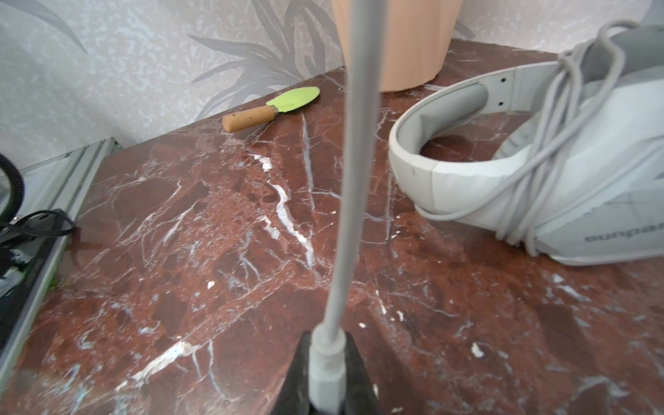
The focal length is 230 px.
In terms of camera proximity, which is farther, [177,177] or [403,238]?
[177,177]

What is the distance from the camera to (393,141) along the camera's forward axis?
199 millimetres

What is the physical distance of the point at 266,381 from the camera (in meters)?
0.14

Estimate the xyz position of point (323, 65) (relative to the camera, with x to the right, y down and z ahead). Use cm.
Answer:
(0.1, -32.1, 55.8)

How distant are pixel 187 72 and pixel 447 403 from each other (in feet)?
1.91

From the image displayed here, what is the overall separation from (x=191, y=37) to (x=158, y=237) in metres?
0.38

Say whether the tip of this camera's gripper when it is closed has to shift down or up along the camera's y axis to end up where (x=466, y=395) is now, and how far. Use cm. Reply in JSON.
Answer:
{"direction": "down", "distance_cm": 3.9}

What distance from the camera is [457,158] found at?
0.791 feet

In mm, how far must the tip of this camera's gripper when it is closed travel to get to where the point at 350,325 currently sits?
65

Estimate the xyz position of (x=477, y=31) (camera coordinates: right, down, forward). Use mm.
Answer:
(317, -341, 480)

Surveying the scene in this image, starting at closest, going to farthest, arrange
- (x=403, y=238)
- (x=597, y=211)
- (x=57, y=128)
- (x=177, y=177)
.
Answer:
1. (x=597, y=211)
2. (x=403, y=238)
3. (x=177, y=177)
4. (x=57, y=128)

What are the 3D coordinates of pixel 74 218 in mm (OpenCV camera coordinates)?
(-313, 11, 294)

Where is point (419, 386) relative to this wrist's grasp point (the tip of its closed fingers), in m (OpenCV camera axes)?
(0.053, 0.039, 0.032)

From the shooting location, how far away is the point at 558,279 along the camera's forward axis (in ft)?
0.49

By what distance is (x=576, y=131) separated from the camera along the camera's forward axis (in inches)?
4.17

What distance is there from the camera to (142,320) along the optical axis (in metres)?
0.18

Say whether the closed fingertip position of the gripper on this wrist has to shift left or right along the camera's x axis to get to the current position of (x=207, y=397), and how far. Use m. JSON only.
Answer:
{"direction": "left", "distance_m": 0.068}

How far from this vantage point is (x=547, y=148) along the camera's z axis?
0.11 metres

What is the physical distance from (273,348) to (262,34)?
534 millimetres

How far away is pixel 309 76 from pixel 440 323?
1.833 feet

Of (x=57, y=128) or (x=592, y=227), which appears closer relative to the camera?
(x=592, y=227)

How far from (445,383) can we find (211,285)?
17.4cm

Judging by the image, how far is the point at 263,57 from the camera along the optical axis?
0.50 meters

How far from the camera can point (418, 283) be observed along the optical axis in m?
0.16

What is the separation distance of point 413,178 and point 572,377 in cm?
12.8

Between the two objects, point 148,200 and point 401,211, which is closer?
point 401,211

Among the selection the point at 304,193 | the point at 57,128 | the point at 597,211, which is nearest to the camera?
the point at 597,211
